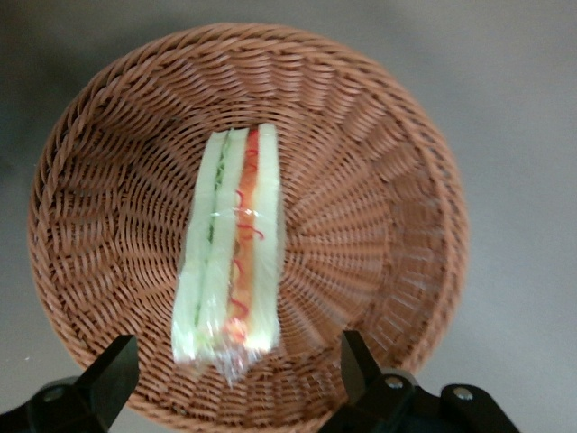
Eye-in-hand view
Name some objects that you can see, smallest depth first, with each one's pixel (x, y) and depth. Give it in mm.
- wrapped sandwich: [230, 266]; 189 mm
- brown wicker basket: [378, 235]; 282 mm

